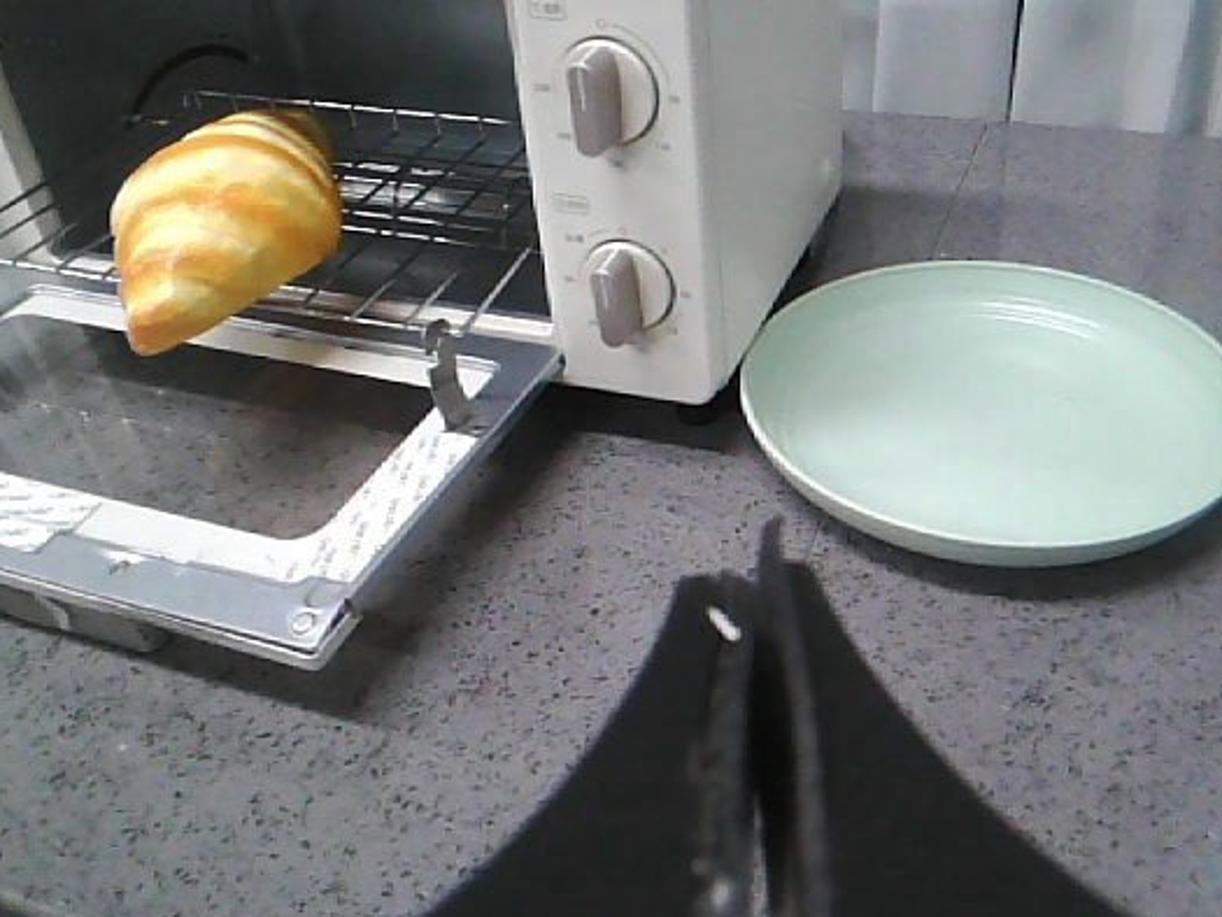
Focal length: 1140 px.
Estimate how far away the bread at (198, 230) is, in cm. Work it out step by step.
Physical size ≈ 9.2 cm
Edges: (121, 276), (330, 154)
Size in pixels = √((330 - 121)² + (276 - 154)²) = 242 px
Distance from the camera = focal length × physical size / size in pixels = 1140 × 9.2 / 242 = 43.3 cm
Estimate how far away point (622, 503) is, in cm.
43.5
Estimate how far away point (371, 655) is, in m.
0.375
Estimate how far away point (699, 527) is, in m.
0.422
